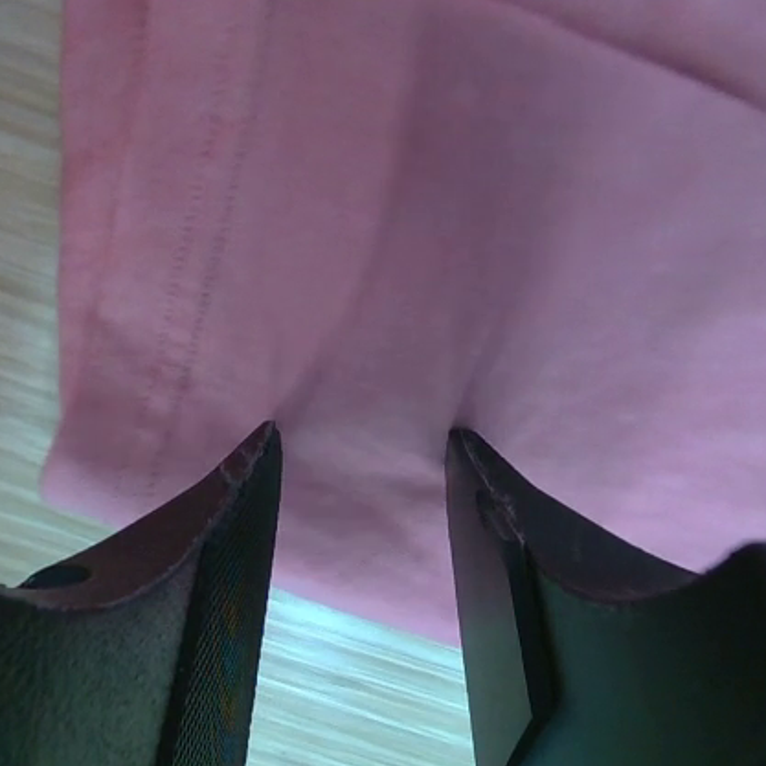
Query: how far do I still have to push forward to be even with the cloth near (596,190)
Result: around 19 mm
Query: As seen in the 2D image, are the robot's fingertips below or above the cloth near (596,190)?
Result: below
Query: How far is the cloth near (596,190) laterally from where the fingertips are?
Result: 40 mm to the right
